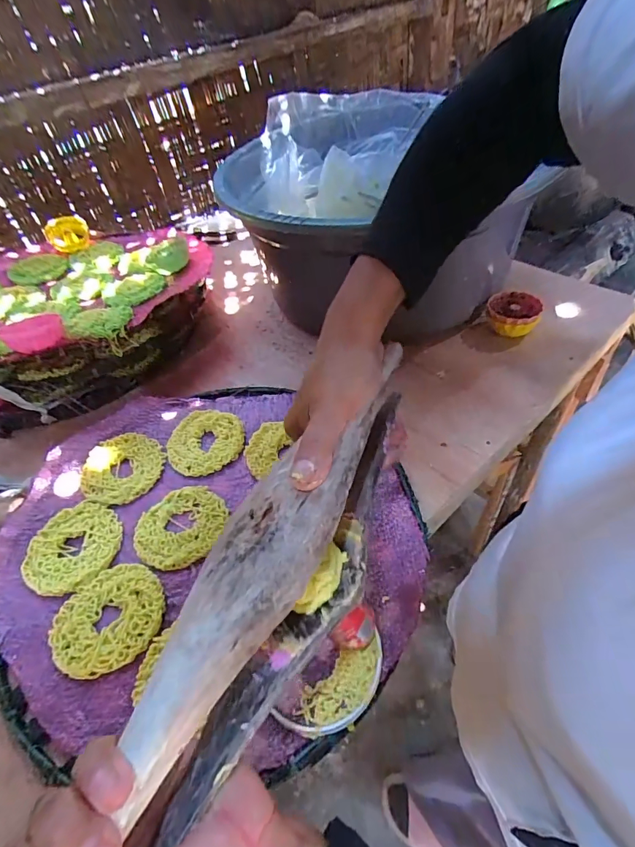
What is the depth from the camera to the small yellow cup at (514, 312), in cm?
51.7
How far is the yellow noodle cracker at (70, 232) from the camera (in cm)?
65.9
